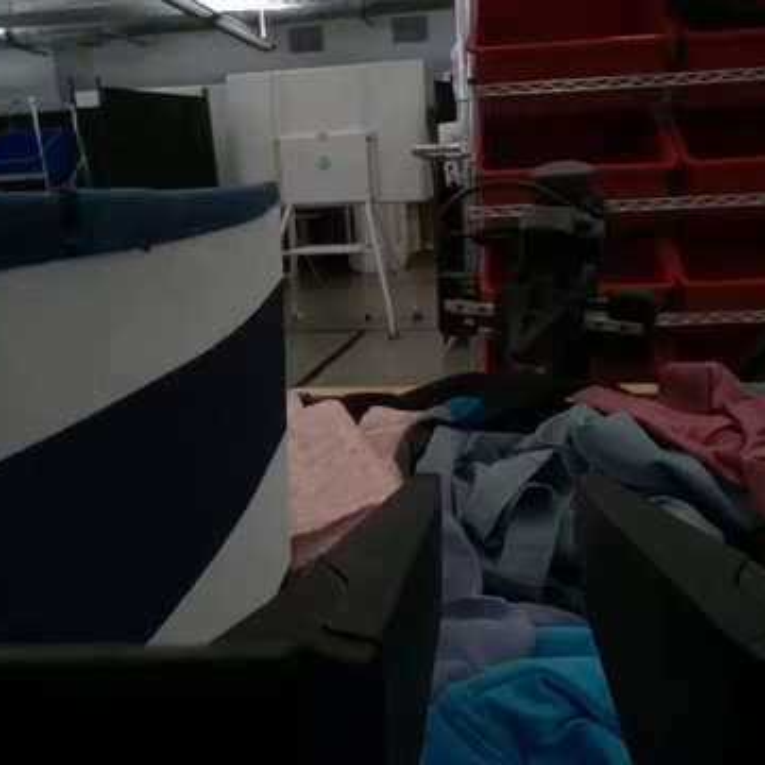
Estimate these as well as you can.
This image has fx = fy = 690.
Suppose a fan blew on the grey-blue garment at (508,474) from the side that faces away from the centre of the picture. Which way would it get pushed, right or left? left
Poking the grey-blue garment at (508,474) so it moves away from the image's vertical centre line: right or left side? left
